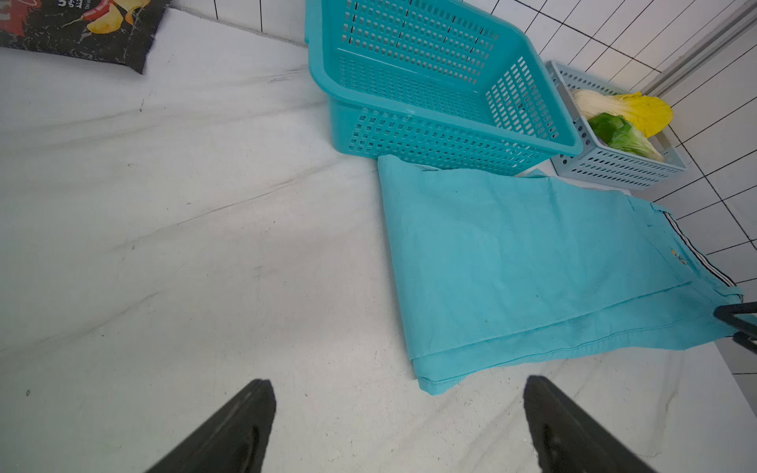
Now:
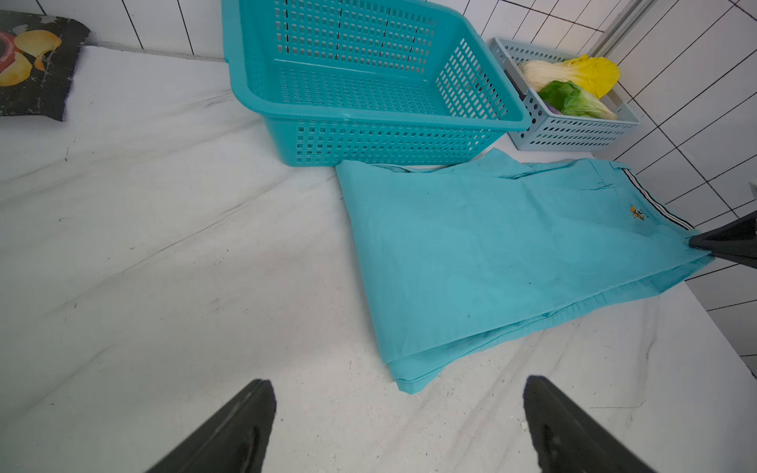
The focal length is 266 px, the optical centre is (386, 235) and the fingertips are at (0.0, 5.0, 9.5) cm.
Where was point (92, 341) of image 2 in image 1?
[144, 283]
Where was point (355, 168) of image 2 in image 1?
[394, 164]
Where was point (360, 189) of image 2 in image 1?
[396, 184]
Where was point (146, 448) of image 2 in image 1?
[180, 396]
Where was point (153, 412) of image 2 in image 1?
[190, 363]
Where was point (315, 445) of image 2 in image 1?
[334, 427]
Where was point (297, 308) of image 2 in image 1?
[331, 289]
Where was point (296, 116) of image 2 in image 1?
[362, 103]
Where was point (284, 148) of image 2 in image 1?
[340, 134]
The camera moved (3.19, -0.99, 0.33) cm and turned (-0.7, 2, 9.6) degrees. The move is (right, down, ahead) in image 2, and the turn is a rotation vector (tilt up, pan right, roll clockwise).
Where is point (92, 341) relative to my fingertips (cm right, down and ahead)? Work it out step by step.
Same point in image 1: (144, 283)
Lens distortion: small
With the camera's turn undone = (144, 283) rotated by (0.7, -2, -9.6) degrees = (139, 323)
Disparity in x = 139 − 92 = 47 px
Pixels from centre = 139 − 386 = -247 px
Depth = (focal length × move right − pixels from centre × move ahead) ÷ disparity = (266 × 3.19 − (-247) × 0.33) ÷ 47 = (848.54 − (-81.51)) ÷ 47 = 930.05 ÷ 47 = 19.8 cm
Right of the camera ≈ -22.0 cm
Down from the camera ≈ 7.4 cm
Offset = (right, down, depth) − fingertips = (-22.0, 7.4, 19.8) − (0.0, 5.0, 9.5) = (-22.0, 2.4, 10.3) cm
If I closed now, would that point be between the fingertips? no
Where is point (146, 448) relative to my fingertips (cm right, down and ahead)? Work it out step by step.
Same point in image 1: (180, 396)
Lens distortion: small
With the camera's turn undone = (180, 396) rotated by (0.7, -2, -9.6) degrees = (197, 429)
Disparity in x = 197 − 146 = 51 px
Pixels from centre = 197 − 386 = -189 px
Depth = (focal length × move right − pixels from centre × move ahead) ÷ disparity = (266 × 3.19 − (-189) × 0.33) ÷ 51 = (848.54 − (-62.37)) ÷ 51 = 910.91 ÷ 51 = 17.9 cm
Right of the camera ≈ -16.3 cm
Down from the camera ≈ 13.5 cm
Offset = (right, down, depth) − fingertips = (-16.3, 13.5, 17.9) − (0.0, 5.0, 9.5) = (-16.3, 8.5, 8.4) cm
If I closed now, would that point be between the fingertips? no
